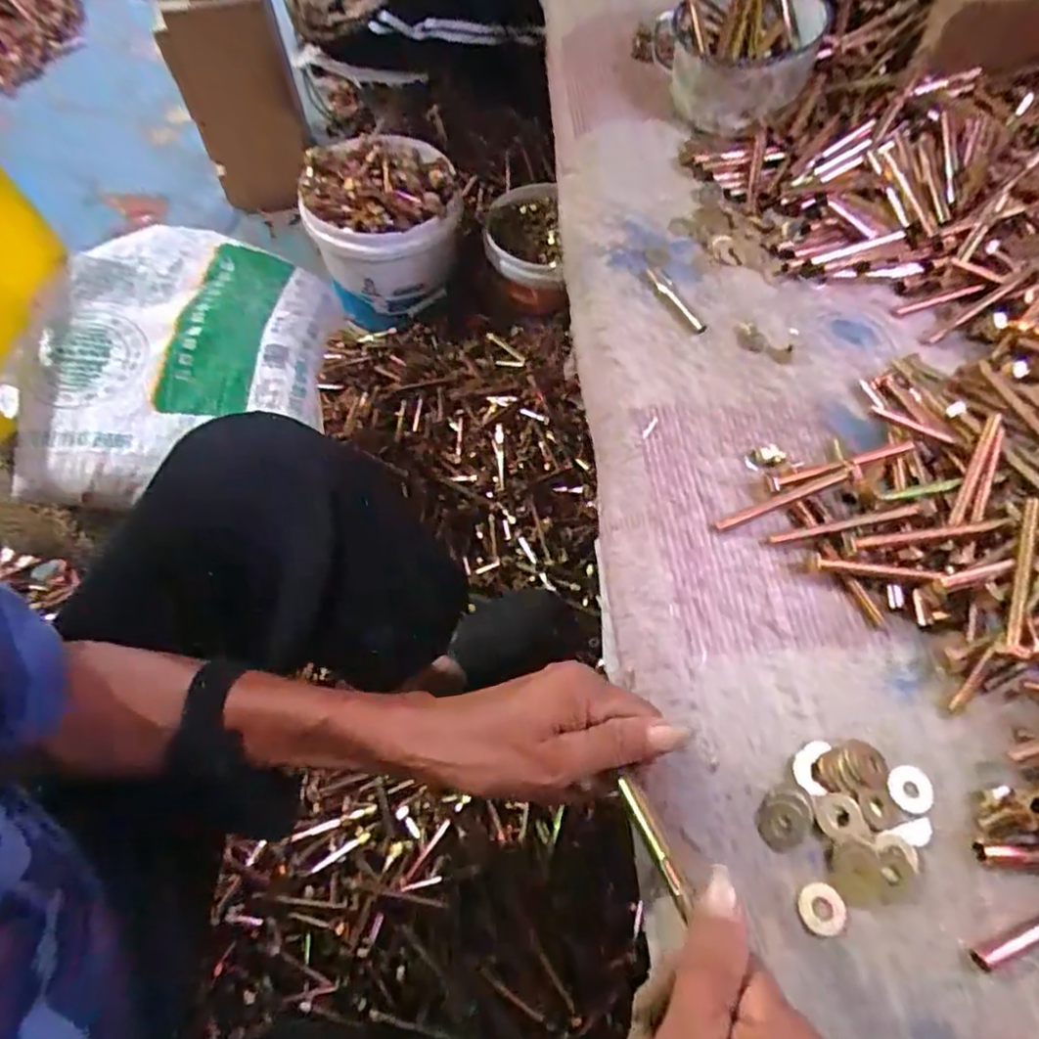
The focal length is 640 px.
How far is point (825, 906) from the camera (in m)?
0.34
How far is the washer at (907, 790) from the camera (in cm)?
37.5
